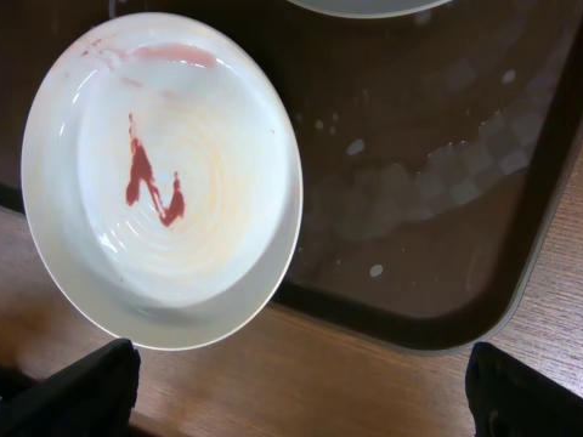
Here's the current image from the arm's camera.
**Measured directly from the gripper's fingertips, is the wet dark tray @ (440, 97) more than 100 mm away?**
yes

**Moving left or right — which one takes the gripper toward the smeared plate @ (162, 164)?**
left

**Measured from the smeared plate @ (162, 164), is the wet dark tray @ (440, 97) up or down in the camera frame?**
up

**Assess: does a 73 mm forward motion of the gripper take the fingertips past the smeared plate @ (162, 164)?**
no

